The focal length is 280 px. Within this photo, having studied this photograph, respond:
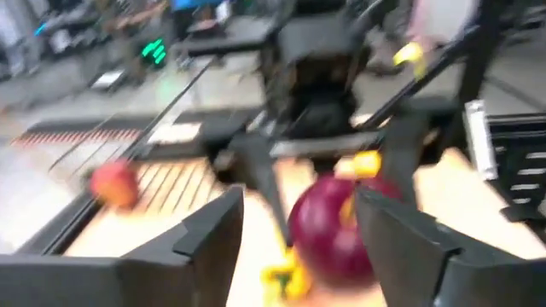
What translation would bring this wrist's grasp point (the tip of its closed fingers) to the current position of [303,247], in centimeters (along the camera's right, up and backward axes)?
(0.4, -2.7, -3.1)

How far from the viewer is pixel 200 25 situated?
1151 mm

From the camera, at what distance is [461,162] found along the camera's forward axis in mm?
545

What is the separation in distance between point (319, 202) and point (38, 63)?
18.685 ft

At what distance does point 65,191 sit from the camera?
209.4cm

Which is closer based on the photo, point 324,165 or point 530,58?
point 324,165

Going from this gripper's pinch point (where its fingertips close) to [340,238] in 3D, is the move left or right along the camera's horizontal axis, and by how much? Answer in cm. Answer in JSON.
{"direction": "right", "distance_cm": 2.1}

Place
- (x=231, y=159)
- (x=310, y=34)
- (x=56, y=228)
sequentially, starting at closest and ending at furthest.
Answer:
1. (x=310, y=34)
2. (x=231, y=159)
3. (x=56, y=228)

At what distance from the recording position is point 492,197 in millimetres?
459

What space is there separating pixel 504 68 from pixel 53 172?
15.956ft

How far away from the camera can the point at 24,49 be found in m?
4.084

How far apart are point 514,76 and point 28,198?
15.618 feet

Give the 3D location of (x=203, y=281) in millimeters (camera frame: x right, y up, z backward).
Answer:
(-17, -30, -66)

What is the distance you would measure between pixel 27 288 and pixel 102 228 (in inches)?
21.31

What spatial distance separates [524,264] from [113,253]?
1.687 feet

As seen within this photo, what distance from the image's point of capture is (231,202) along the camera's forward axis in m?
0.090

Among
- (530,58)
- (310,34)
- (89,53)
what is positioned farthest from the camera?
(89,53)

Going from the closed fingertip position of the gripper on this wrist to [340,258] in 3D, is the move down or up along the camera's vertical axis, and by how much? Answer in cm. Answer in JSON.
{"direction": "down", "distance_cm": 2.9}

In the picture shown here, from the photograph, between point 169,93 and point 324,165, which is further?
point 169,93

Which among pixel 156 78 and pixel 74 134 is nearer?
pixel 74 134

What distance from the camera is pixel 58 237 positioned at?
456 millimetres

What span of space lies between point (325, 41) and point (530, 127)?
2.185ft

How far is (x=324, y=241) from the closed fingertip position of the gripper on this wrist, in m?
0.035

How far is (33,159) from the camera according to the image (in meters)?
2.590

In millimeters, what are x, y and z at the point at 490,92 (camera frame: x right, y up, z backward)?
(2191, 649, -2776)

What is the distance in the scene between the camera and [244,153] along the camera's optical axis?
18.6 centimetres

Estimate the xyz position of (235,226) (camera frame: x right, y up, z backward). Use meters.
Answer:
(-0.013, -0.023, -0.092)
